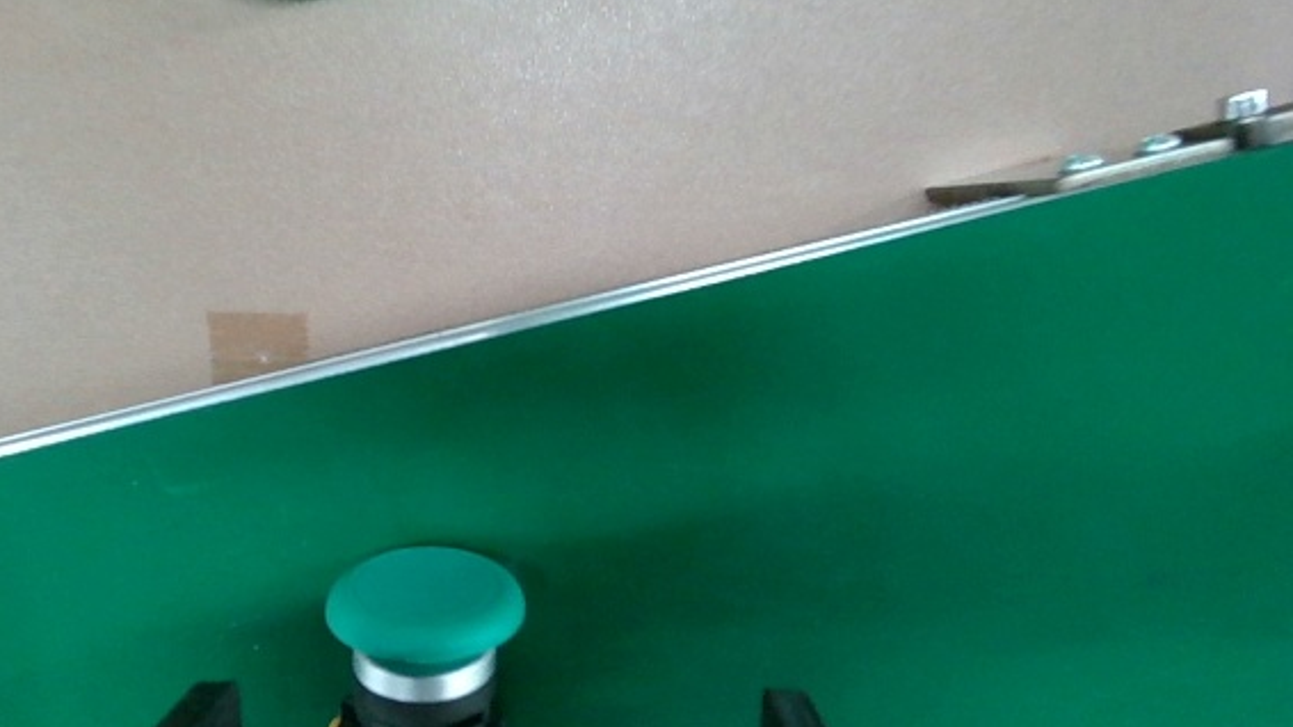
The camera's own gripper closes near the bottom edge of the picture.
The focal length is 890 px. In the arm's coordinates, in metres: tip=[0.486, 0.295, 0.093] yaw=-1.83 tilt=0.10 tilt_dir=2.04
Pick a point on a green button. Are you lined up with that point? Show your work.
Green button: at (421, 611)
Going straight down, the gripper lands at: (526, 640)
Gap right in the picture ≈ -0.019 m
Gap up in the picture ≈ 0.015 m
Picture right, in the arm's axes = (cos(yaw), sin(yaw)) = (cos(-1.83), sin(-1.83)) = (-0.256, -0.967)
Picture up, in the arm's axes = (-sin(yaw), cos(yaw)) = (0.967, -0.256)
Move = gap right × picture right + gap up × picture up = -0.019 × (-0.256, -0.967) + 0.015 × (0.967, -0.256) = (0.019, 0.015) m
Target = tip + move = (0.486, 0.295) + (0.019, 0.015) = (0.505, 0.310) m
Distance to move = √(0.019² + 0.015²) = 0.024 m
Lined up (within 0.02 m)? 0.024 ≥ 0.02, so no
